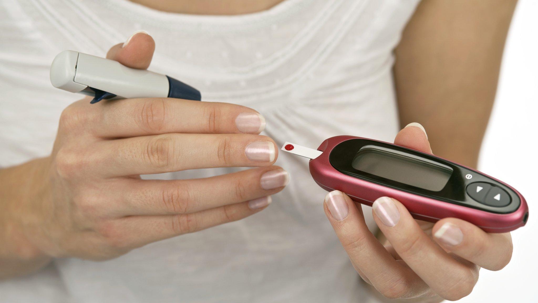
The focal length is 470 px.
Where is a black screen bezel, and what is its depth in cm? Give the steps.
Pixel: (445, 195)
Opposite edges: (332, 151), (519, 203)
Apparent size = √((519 - 332)² + (203 - 151)²) = 194 px
True size ≈ 9.1 cm
Depth = focal length · true size / apparent size = 470 · 9.1 / 194 = 22.0 cm
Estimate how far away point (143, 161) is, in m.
0.224
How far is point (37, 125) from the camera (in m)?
0.315
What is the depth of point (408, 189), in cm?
21.7
